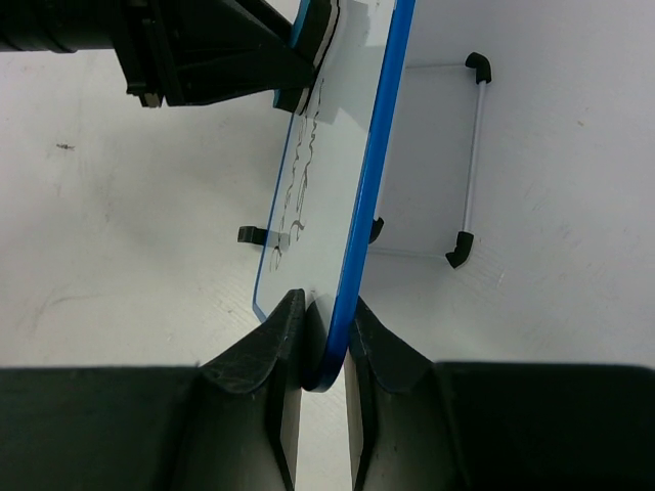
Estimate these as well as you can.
Identify the one closer to the camera: the surface at column 595, row 180 or the surface at column 29, row 325. Use a full sentence.
Answer:
Of the two, the surface at column 595, row 180 and the surface at column 29, row 325, the one nearest the camera is the surface at column 595, row 180.
Identify the one closer to the camera: the surface at column 335, row 236 or the surface at column 639, row 213. Use a full sentence.
Answer:
Of the two, the surface at column 335, row 236 and the surface at column 639, row 213, the one nearest the camera is the surface at column 335, row 236.
Identify the one closer to the camera: the surface at column 482, row 176 or the surface at column 74, row 112. Use a full sentence.
Answer:
Of the two, the surface at column 482, row 176 and the surface at column 74, row 112, the one nearest the camera is the surface at column 482, row 176.
What is the distance between the camera and the surface at column 66, row 322? Use a full sentence.
Answer:
The camera sees the surface at column 66, row 322 at a depth of 0.399 m.
How far are the surface at column 639, row 213 and the surface at column 335, row 236 from each other? Reply in plain English.
Answer:
Straight-line distance, the surface at column 639, row 213 to the surface at column 335, row 236: 0.234 m.
